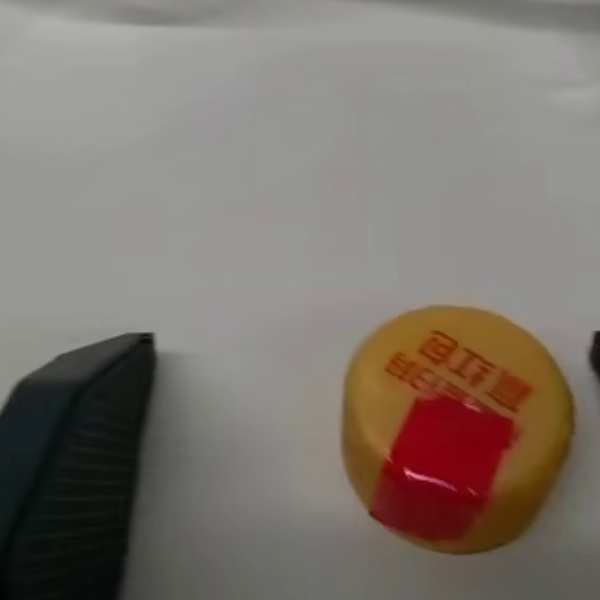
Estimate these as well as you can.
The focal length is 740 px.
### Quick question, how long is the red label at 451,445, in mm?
18 mm

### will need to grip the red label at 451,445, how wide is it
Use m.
0.012 m

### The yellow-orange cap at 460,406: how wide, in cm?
2.8 cm

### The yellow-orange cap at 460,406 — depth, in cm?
8.8 cm

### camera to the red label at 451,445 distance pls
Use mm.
85 mm

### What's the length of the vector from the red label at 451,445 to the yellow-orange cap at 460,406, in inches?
0.2 in

